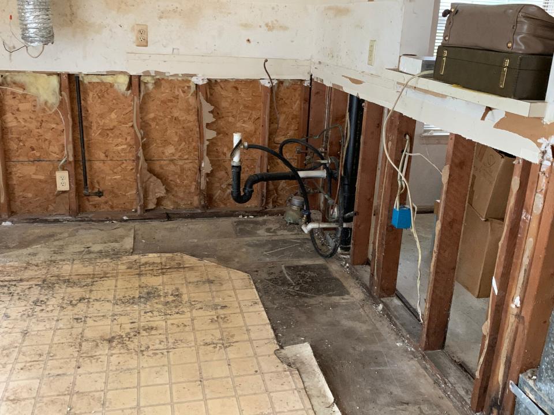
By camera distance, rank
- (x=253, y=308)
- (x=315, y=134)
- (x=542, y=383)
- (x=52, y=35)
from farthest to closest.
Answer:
(x=315, y=134)
(x=52, y=35)
(x=253, y=308)
(x=542, y=383)

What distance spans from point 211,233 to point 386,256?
1478 millimetres

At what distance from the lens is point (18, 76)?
362 centimetres

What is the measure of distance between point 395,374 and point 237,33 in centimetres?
271

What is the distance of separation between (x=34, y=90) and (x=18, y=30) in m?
0.41

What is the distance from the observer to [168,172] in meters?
4.08

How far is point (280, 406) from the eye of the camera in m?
2.07

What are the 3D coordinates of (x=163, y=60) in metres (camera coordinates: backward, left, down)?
(-3.78, 0.85, -1.10)

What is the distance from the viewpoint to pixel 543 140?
1603 millimetres

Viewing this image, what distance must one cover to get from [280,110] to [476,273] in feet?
6.50

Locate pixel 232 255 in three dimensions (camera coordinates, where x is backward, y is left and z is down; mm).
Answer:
(-3492, 308, 332)

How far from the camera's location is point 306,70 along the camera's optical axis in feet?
13.3

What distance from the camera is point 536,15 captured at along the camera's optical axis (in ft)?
5.23

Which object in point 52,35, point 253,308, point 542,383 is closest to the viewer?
point 542,383

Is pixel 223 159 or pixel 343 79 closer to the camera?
pixel 343 79

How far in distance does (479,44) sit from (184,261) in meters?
2.24

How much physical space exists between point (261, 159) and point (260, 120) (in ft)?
1.03

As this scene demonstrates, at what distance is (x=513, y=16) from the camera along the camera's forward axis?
1.62 meters

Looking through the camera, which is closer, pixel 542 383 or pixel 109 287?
pixel 542 383

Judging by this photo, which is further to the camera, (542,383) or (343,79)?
(343,79)

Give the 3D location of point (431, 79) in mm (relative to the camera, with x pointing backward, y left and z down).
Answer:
(-2139, -651, -542)

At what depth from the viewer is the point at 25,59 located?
3568 millimetres

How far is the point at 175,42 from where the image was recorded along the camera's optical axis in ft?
12.4
